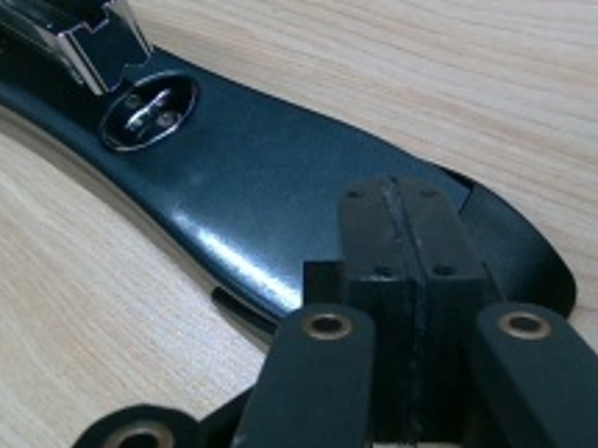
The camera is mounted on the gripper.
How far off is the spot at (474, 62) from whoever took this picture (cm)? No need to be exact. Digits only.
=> 16
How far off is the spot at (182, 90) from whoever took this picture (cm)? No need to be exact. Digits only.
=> 16
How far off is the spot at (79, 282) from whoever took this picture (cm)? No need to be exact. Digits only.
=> 15
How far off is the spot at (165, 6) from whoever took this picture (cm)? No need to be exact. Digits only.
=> 22
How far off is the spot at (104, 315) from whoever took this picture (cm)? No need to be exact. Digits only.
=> 14
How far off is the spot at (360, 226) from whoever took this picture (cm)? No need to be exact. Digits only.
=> 8
